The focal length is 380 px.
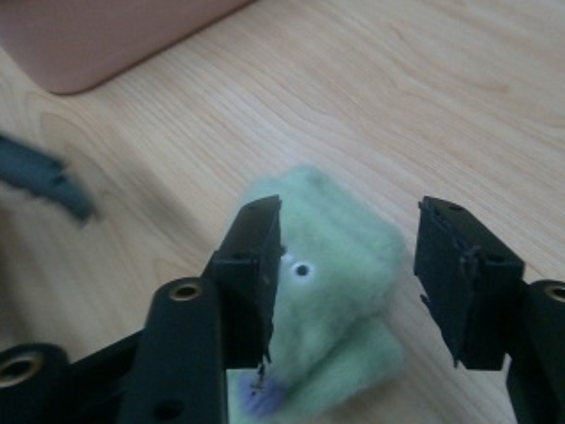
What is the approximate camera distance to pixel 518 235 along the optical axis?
17.9cm

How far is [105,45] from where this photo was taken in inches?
10.08

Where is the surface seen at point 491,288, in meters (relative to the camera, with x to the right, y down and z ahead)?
(0.040, 0.015, 0.070)

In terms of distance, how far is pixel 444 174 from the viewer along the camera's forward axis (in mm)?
202

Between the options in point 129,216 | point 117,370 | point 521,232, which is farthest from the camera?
point 129,216

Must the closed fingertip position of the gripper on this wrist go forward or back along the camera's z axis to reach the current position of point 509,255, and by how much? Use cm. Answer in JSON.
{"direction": "back", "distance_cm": 4.0}

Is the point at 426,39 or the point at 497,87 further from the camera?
the point at 426,39

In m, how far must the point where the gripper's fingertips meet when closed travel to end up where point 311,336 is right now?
0.040

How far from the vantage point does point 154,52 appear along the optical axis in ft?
0.923

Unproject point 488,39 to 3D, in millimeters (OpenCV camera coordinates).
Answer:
(143, -120, 256)

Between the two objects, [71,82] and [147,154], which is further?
[71,82]

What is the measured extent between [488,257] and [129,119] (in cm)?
23.7

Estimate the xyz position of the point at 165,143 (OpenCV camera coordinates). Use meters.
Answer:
(-0.070, -0.041, 0.237)

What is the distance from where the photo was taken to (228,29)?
11.51 inches

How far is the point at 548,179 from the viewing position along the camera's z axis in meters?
0.193

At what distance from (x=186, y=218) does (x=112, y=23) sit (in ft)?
0.461

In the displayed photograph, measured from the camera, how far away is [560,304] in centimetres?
6.2

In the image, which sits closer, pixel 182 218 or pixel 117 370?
pixel 117 370

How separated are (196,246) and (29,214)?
10.0cm

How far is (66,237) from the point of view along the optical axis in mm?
210

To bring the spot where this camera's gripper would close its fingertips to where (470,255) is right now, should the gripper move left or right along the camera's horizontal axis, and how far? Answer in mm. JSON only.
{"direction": "right", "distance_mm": 19}

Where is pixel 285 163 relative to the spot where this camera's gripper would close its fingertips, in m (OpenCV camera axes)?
(-0.016, -0.036, 0.108)

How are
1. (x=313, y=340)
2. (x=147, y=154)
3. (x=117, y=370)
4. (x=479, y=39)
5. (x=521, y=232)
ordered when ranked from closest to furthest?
1. (x=117, y=370)
2. (x=313, y=340)
3. (x=521, y=232)
4. (x=147, y=154)
5. (x=479, y=39)

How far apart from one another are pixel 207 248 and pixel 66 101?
0.159m

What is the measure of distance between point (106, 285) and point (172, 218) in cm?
4.5

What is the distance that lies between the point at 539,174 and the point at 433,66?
0.328ft

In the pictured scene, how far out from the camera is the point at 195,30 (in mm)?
291
